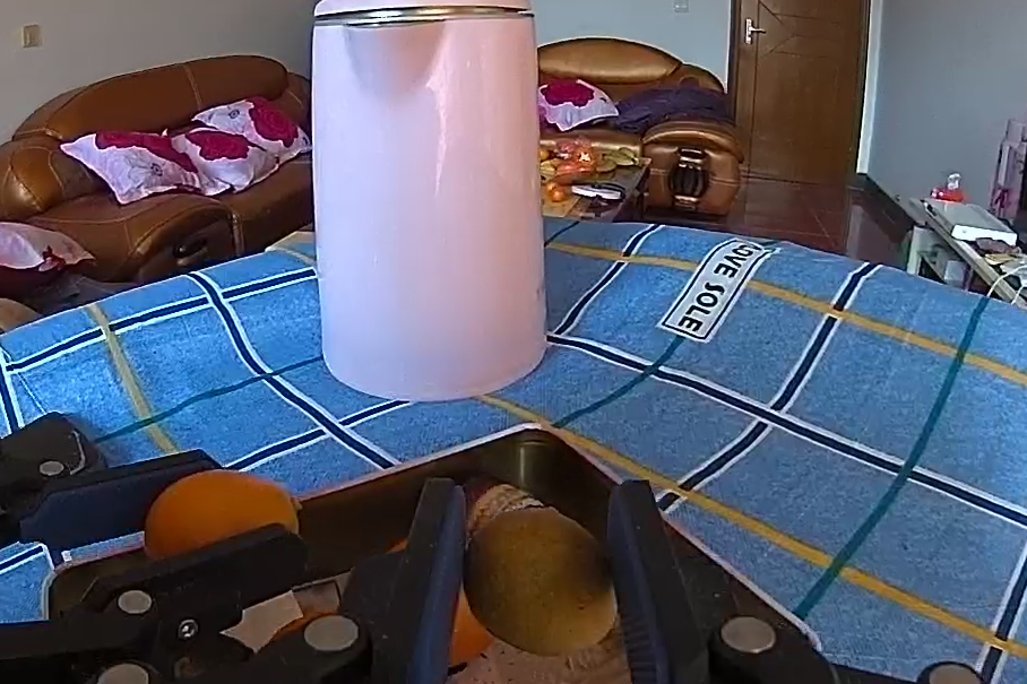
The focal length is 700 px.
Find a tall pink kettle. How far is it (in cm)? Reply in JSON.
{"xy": [424, 76], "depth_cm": 31.1}
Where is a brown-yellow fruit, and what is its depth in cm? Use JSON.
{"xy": [537, 577], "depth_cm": 10.7}
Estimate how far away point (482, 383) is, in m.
0.38
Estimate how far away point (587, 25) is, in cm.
395.0
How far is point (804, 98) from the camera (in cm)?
394.5
